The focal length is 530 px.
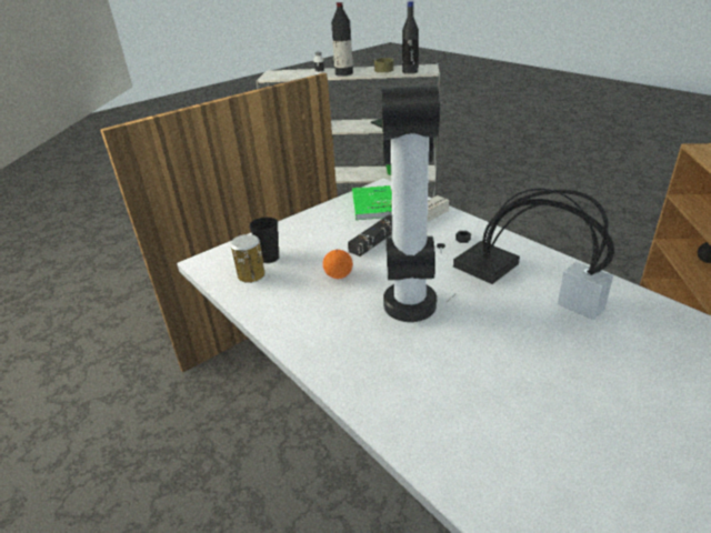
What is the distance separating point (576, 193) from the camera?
1.10 m

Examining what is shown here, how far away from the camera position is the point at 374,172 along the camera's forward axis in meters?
2.85

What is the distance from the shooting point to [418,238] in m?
1.12

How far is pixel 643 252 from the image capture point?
2.55m

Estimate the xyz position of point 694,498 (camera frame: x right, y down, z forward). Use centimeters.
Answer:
(53.1, 36.2, 82.2)

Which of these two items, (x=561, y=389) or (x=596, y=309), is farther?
(x=596, y=309)

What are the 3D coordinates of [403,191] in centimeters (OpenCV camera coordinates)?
(9.8, -15.2, 106.5)

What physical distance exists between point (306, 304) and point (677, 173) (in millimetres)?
1215

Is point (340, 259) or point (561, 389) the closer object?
point (561, 389)

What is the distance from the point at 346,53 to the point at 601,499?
7.073ft

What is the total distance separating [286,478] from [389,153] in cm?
107.3

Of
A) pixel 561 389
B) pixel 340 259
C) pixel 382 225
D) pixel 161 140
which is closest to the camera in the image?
pixel 561 389

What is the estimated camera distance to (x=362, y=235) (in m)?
1.49

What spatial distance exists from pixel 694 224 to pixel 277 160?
4.450ft

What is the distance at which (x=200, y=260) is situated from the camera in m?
1.49

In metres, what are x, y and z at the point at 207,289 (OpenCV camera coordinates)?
(-0.387, 0.060, 1.373)

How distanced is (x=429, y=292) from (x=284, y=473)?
0.81 m

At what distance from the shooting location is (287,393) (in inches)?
75.72

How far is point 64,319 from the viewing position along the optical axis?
2375 mm

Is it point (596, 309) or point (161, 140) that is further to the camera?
point (161, 140)

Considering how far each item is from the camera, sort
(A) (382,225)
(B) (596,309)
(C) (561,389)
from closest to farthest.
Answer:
(C) (561,389), (B) (596,309), (A) (382,225)

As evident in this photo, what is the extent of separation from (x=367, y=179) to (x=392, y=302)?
1654 mm

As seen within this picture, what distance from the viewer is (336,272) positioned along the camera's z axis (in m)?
1.34
